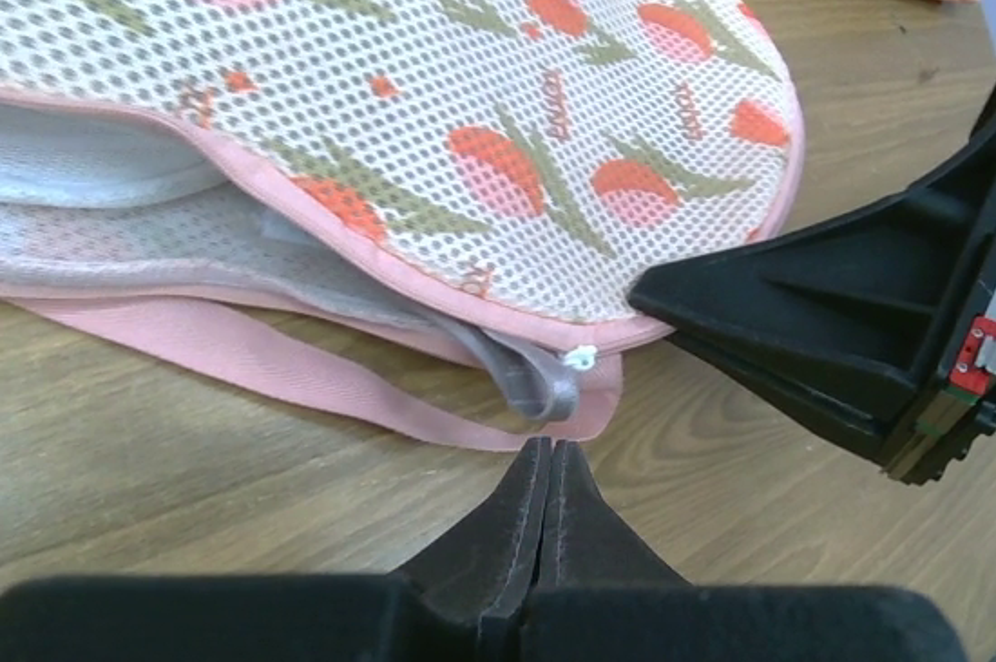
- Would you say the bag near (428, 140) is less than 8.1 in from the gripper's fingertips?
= Yes.
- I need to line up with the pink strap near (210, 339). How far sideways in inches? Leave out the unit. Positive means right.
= -3.6
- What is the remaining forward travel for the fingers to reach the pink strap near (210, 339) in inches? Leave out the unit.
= 1.7
